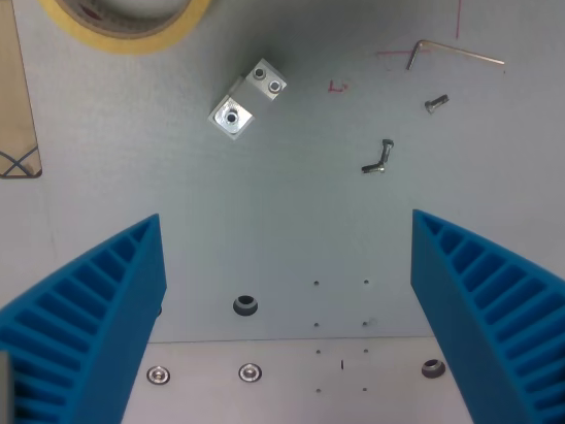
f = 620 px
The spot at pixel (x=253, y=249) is 0.0 inches above the table.
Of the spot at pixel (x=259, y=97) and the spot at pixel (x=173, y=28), the spot at pixel (x=259, y=97) is lower.
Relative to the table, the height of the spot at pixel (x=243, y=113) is 0.9 inches.
